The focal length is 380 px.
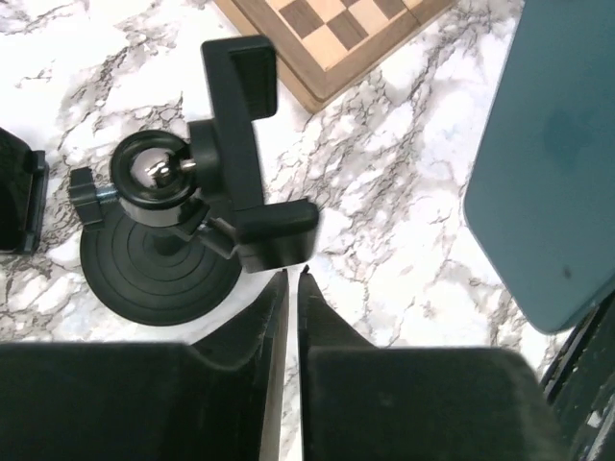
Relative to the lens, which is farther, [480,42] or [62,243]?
[480,42]

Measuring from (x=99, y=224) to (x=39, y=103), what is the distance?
0.716 ft

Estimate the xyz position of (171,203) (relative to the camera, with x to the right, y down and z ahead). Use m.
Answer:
(-0.043, -0.010, 0.117)

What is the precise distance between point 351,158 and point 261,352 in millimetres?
287

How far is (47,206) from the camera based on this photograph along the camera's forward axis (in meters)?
0.259

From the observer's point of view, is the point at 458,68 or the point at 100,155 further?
the point at 458,68

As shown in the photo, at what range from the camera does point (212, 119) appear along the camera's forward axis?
11.6 cm

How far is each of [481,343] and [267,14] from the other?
1.166ft

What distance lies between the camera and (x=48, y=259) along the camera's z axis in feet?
0.834

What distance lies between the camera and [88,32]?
28.6 centimetres

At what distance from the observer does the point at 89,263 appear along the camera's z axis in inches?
9.93

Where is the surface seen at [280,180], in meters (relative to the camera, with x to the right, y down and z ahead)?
(-0.025, -0.047, 0.319)

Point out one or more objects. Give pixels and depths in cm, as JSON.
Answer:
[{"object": "phone stand", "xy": [228, 183], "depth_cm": 10.2}]

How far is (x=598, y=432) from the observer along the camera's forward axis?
0.386 metres

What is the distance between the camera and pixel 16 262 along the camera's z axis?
248 millimetres

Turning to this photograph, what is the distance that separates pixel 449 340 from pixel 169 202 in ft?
1.012

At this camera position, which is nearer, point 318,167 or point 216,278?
point 216,278

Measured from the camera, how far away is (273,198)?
31.4 centimetres
